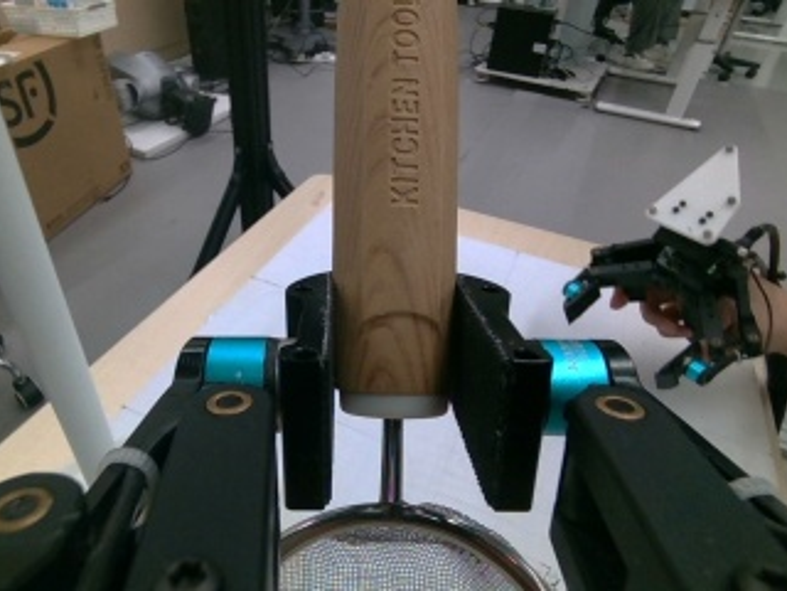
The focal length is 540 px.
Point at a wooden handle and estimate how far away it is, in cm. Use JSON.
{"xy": [397, 33], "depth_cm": 9.3}
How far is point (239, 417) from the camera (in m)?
0.07
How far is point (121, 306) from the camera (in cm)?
155.1
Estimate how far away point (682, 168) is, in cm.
241.2
